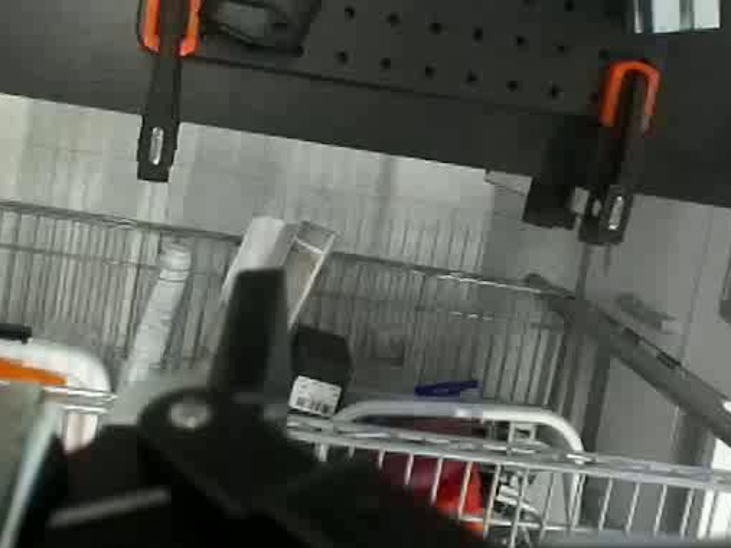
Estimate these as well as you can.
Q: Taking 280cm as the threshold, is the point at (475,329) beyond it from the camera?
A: no
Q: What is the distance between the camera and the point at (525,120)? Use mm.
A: 637
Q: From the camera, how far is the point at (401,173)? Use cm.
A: 142.7
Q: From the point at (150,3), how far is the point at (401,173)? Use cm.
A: 87.2
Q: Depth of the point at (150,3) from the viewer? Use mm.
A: 571
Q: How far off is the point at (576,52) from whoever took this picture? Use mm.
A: 621
